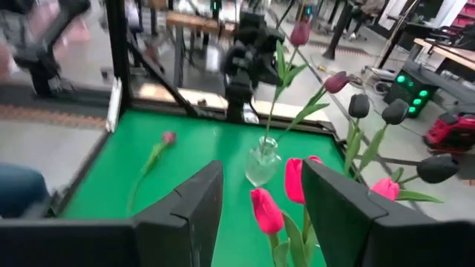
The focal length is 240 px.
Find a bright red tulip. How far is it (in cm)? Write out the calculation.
Location: (268, 213)
Endpoints: (259, 188), (274, 233)
Apparent size = sqrt((274 - 259)**2 + (233 - 188)**2) = 47 px
Real size ~ 4.3 cm
Depth = focal length * real size / apparent size = 240 * 4.3 / 47 = 22.0 cm
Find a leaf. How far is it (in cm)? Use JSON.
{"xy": [406, 195], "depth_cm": 36.4}
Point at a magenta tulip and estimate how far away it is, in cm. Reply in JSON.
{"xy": [384, 188], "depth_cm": 25.0}
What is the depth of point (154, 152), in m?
0.63
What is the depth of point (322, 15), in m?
5.42
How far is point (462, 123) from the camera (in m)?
2.36
